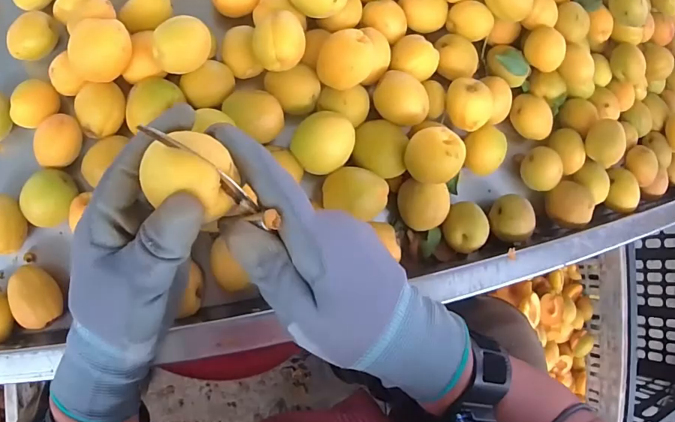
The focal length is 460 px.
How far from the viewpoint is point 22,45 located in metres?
0.306

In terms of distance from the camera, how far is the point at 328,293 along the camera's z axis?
0.217 meters

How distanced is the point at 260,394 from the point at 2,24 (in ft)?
2.202

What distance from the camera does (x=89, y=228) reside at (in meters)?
0.214

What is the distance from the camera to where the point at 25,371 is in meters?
0.271

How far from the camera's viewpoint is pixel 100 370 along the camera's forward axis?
217 millimetres

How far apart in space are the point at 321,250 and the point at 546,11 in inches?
14.29

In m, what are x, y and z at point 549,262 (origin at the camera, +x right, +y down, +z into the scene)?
(0.195, 0.046, 0.390)

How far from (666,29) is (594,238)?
1.032ft

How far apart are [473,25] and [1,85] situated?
0.445 m

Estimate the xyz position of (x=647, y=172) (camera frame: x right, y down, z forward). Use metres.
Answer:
(0.358, -0.044, 0.442)

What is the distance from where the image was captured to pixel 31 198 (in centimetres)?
29.5

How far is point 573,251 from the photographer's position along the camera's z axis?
39.8cm

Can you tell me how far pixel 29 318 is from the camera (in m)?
0.287

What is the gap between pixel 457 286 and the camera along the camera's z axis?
362 millimetres

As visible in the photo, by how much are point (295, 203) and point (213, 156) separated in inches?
1.78

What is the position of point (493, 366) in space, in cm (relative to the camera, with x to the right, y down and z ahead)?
(9.7, 9.4, 26.1)
